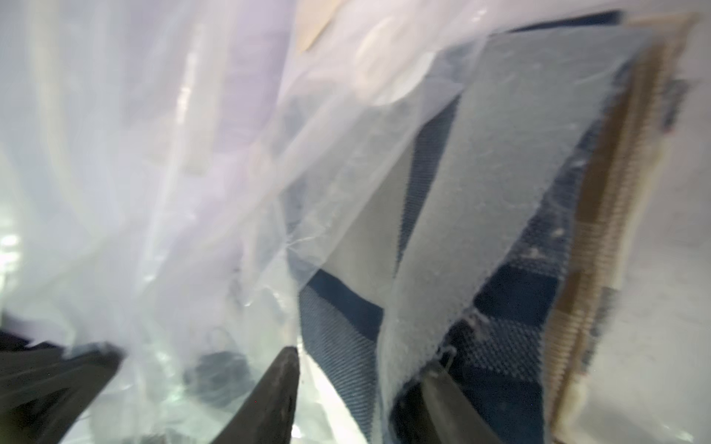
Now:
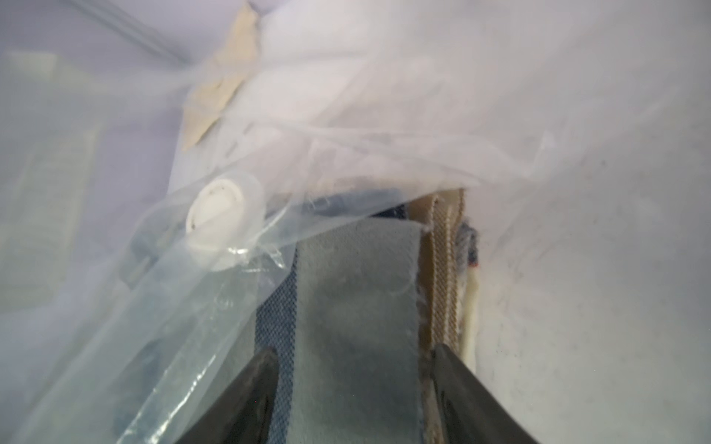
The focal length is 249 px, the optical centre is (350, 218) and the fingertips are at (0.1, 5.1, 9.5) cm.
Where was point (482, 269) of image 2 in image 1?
[677, 137]
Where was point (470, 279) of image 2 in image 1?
[656, 148]
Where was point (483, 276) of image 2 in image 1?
[676, 147]
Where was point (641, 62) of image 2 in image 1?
out of view
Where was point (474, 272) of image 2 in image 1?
[665, 140]
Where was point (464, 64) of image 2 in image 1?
out of view
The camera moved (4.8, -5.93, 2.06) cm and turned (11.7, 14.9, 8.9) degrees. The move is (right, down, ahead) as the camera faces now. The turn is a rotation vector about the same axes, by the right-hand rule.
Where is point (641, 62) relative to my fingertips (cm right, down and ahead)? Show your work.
Same point in image 1: out of view, so can't triangulate
Depth by eye ≈ 14.6 cm
Right of the camera ≈ 17.2 cm
Down from the camera ≈ -8.5 cm
From the fingertips = (right, down, depth) - fingertips = (17.2, -8.5, 14.6) - (0.1, 5.1, 9.5) = (17.1, -13.6, 5.1) cm
If I closed now, would that point be between the fingertips? no
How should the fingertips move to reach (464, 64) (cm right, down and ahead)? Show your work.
Same point in image 1: out of view, so can't triangulate
Depth by eye ≈ 20.7 cm
Right of the camera ≈ 9.5 cm
Down from the camera ≈ -11.9 cm
From the fingertips = (right, down, depth) - fingertips = (9.5, -11.9, 20.7) - (0.1, 5.1, 9.5) = (9.4, -17.0, 11.2) cm
If I closed now, would that point be between the fingertips? no
